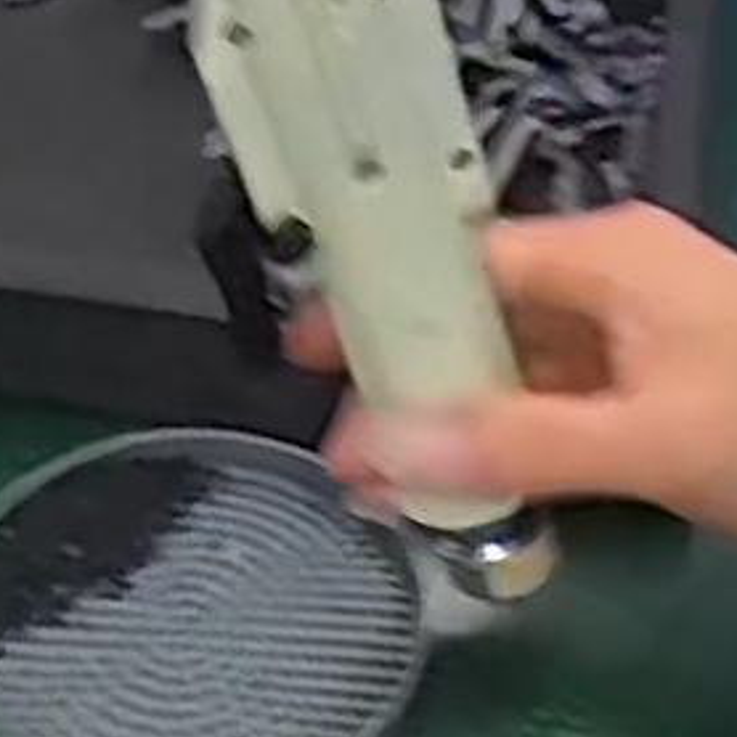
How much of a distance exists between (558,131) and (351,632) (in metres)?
0.195

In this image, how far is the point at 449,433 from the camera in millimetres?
347

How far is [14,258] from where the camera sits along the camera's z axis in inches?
18.59

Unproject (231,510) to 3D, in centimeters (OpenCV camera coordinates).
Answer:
(-3.5, 3.6, 43.8)

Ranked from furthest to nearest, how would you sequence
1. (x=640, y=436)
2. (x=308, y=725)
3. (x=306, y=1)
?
(x=308, y=725)
(x=640, y=436)
(x=306, y=1)

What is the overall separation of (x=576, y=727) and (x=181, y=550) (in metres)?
0.105

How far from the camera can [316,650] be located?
40.8 cm

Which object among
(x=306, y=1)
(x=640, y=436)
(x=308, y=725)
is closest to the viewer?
(x=306, y=1)

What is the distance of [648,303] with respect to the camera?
349 millimetres

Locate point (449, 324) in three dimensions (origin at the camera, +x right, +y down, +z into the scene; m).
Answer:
(0.016, -0.009, 0.340)

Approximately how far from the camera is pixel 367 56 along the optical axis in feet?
0.978

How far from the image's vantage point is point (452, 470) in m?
0.345

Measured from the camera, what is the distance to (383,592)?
42.1 cm

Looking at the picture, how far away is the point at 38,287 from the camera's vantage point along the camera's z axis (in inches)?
18.12

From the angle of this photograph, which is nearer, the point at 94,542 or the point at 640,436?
the point at 640,436

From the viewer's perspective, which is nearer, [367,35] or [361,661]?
[367,35]

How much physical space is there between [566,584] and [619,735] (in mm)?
51

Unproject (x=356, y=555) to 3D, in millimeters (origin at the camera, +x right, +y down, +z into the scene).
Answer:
(-3, 47, 429)

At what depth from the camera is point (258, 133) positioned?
1.007 ft

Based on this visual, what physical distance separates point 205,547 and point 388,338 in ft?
0.369

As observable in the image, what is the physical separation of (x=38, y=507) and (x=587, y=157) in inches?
8.23

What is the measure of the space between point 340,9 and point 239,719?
17.8 centimetres
